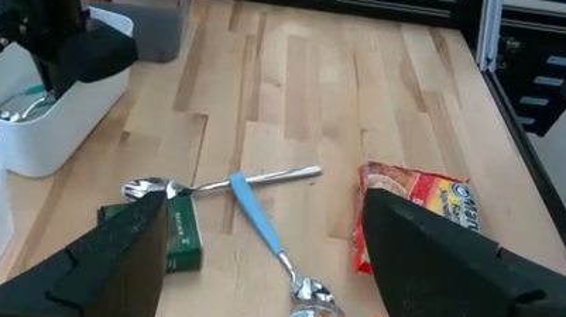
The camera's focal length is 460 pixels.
For the fingers to point straight at the green packet @ (185, 238), how much horizontal and vertical travel is needed?
1.7 inches to the left and 6.1 inches down
